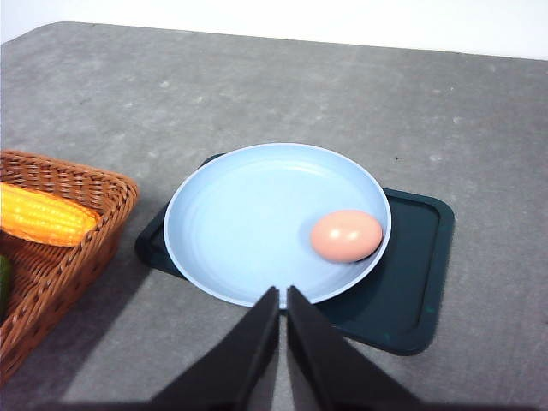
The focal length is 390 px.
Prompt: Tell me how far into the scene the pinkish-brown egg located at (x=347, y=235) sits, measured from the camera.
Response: 11.9 in

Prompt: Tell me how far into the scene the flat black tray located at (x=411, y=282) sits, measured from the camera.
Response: 12.3 in

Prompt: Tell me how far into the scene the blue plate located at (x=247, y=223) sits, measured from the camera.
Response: 14.4 in

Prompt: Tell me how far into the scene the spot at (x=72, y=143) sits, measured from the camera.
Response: 19.5 in

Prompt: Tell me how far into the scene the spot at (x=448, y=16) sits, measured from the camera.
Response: 22.6 in

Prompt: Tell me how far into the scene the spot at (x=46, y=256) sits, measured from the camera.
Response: 13.7 in

